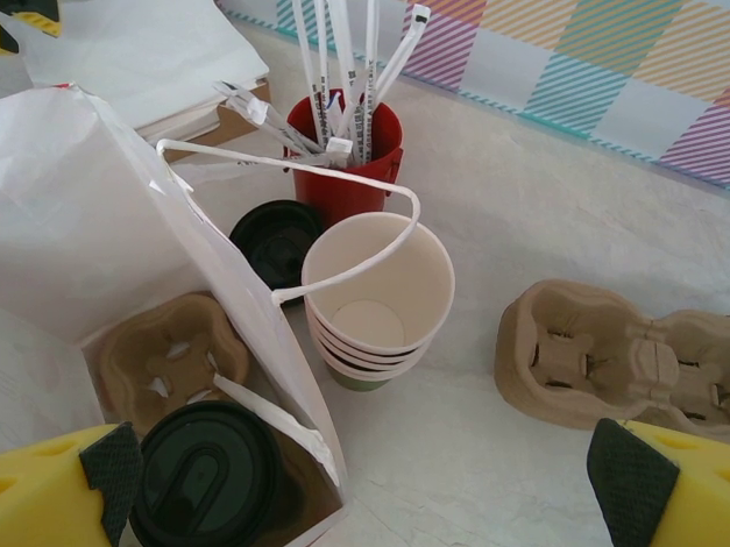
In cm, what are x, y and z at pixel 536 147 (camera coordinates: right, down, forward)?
(20.5, -15.1, 55.0)

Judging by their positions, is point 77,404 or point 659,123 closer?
point 77,404

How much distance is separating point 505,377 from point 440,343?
0.081 metres

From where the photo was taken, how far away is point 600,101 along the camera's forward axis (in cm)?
53.7

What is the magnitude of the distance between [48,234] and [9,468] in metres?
0.215

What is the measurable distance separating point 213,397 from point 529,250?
34.2 cm

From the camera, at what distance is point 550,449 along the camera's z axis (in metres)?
0.396

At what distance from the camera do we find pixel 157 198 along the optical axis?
0.845 ft

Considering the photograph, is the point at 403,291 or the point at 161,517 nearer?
the point at 161,517

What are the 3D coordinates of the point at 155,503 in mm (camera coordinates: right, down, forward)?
(-115, 126, 247)

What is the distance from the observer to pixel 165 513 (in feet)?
0.801

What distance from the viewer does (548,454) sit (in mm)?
394

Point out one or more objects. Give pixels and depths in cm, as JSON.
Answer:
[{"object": "black plastic lid", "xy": [205, 483], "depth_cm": 25.3}, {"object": "brown moulded-pulp carrier", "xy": [164, 353], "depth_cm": 39.7}]

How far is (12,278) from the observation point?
254 millimetres

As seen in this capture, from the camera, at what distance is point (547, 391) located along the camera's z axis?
332 mm

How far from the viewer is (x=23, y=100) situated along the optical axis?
19.0 centimetres

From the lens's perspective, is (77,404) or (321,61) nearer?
(77,404)

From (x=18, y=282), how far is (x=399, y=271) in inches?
9.17
